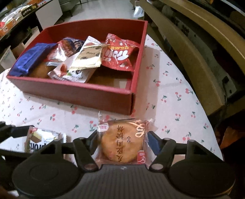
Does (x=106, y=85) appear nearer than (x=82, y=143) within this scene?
No

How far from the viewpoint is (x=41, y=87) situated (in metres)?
0.144

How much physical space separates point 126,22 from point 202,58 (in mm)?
172

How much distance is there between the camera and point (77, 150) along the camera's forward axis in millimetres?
72

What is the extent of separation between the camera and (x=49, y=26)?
205mm

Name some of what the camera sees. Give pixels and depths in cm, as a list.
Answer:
- round cake (122, 143): 11.8 cm

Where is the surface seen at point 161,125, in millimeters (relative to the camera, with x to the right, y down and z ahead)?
(59, 28, 168)

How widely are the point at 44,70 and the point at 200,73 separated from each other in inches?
12.00

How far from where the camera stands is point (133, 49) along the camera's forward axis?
20.0 cm

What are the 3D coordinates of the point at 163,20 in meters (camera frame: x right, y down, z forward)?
(0.126, -0.273, 0.264)

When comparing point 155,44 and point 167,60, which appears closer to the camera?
point 167,60

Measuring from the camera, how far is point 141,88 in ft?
0.636

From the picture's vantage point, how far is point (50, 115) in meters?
0.177

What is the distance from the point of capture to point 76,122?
0.563 ft

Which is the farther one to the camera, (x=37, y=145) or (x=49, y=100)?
(x=49, y=100)

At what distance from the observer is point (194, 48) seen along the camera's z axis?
0.604ft

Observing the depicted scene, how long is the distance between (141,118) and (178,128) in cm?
6.4

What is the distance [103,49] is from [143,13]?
703 mm
